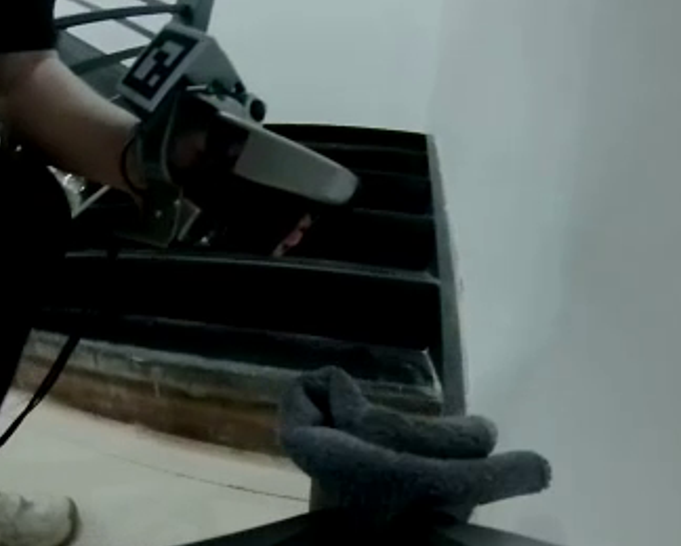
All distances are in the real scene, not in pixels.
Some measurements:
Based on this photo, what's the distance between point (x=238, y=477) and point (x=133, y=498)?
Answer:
18.2 centimeters
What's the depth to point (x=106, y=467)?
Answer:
44.0 centimeters
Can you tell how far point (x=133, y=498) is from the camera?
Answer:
38.1 centimeters
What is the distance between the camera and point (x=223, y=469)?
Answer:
46.7 centimeters
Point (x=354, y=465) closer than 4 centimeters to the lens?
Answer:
no
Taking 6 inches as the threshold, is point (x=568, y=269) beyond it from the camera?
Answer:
yes
